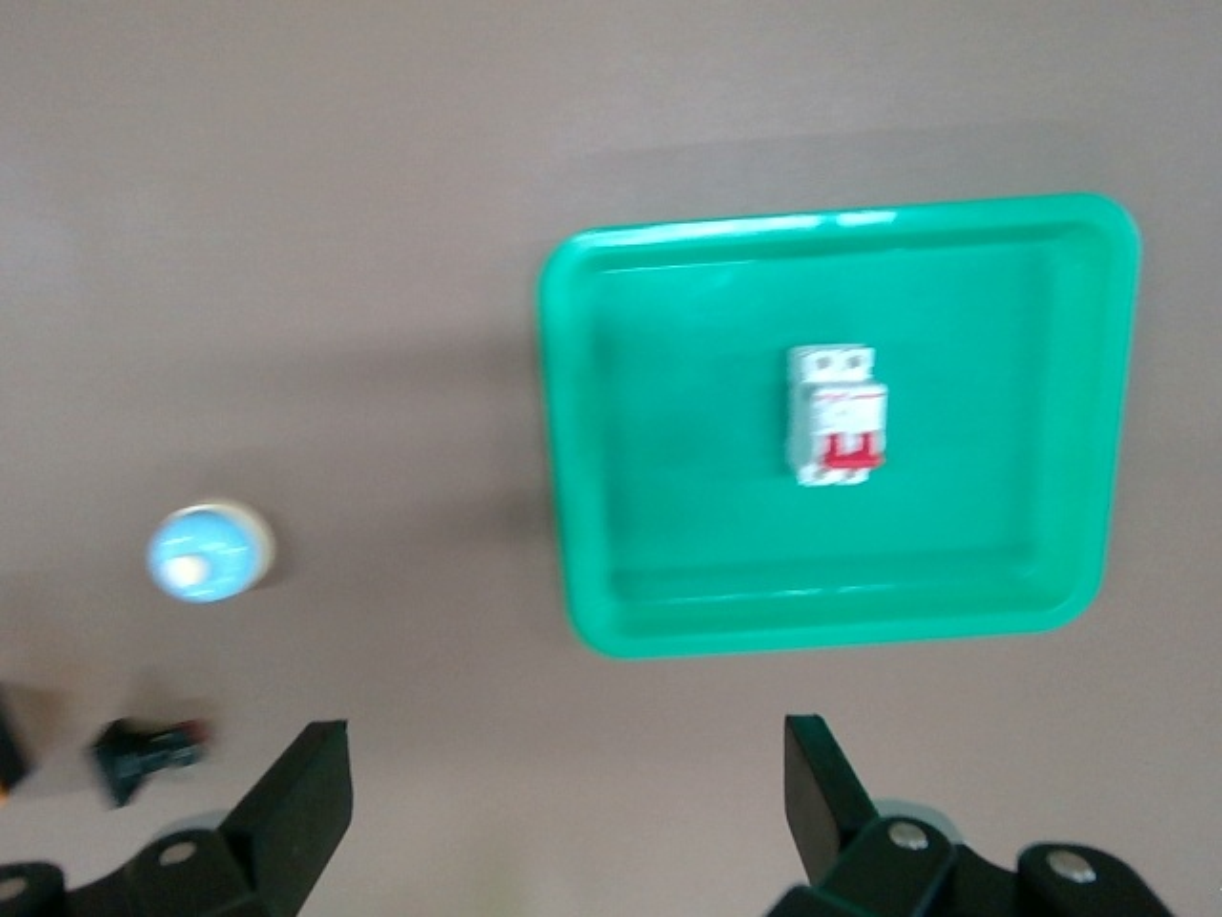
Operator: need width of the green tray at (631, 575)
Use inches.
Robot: Probably around 13.3 in.
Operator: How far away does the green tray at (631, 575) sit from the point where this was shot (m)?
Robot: About 0.487 m from the camera.
